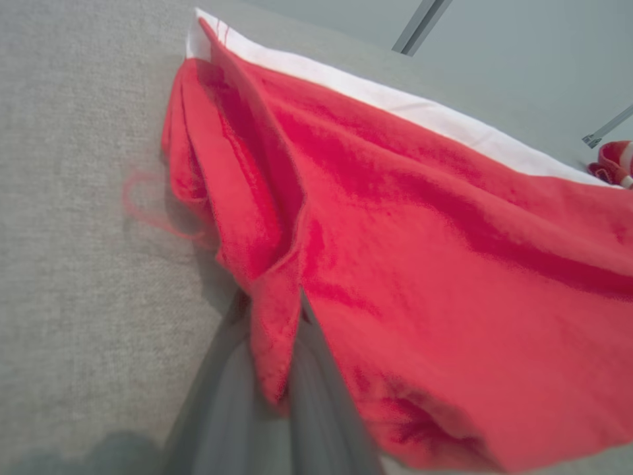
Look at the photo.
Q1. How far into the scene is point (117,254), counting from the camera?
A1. Approx. 8.7 cm

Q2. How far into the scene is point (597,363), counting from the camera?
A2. Approx. 14.7 cm

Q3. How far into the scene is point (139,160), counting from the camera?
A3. Approx. 10.6 cm

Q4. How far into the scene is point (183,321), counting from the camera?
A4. Approx. 8.8 cm

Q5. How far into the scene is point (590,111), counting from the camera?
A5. Approx. 112.2 cm

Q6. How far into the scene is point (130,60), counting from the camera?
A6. Approx. 13.2 cm

